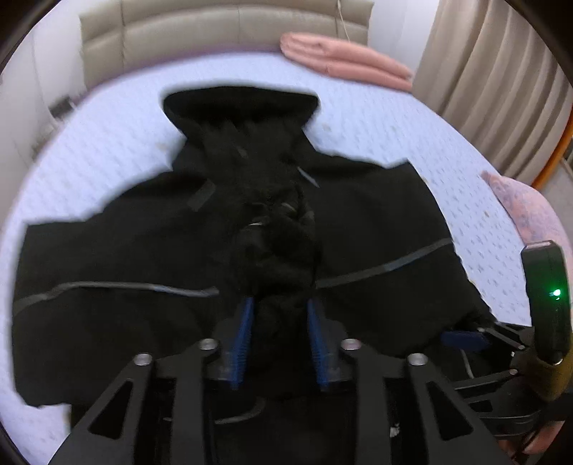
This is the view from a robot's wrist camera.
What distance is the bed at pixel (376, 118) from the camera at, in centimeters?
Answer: Estimated at 50.9 cm.
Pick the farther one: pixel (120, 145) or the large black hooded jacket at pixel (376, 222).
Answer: Pixel (120, 145) is the more distant one.
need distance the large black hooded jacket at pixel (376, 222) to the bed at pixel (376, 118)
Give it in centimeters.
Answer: The distance is about 44.1 cm.
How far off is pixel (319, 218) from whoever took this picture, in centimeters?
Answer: Close to 24.7 cm.
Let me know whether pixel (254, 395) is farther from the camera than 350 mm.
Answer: Nope
